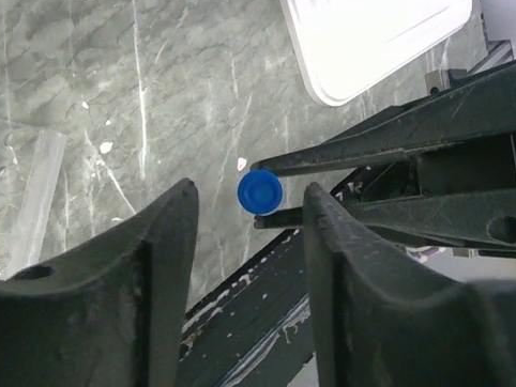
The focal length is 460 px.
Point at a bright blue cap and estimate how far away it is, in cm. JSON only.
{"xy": [258, 186], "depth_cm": 14.3}
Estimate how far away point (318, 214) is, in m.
0.11
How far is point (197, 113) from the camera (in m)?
0.33
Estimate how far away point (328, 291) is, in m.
0.08
